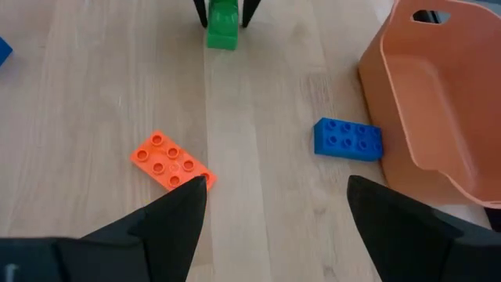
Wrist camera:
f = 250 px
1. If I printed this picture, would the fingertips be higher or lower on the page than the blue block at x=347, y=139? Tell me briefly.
In the picture, the fingertips appear lower than the blue block at x=347, y=139.
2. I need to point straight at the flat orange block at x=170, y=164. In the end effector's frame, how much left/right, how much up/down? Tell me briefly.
It's 7.3 centimeters left and 2.8 centimeters down.
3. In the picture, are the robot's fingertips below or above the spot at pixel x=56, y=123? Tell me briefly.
In the picture, the robot's fingertips are below the spot at pixel x=56, y=123.
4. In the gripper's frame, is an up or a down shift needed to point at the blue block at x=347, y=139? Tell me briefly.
It's down in the gripper's frame.
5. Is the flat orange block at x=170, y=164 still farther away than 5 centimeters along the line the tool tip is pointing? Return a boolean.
True
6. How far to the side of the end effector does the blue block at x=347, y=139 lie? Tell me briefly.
Something like 7.9 centimeters right.
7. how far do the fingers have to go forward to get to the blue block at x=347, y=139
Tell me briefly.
About 12.8 centimeters.
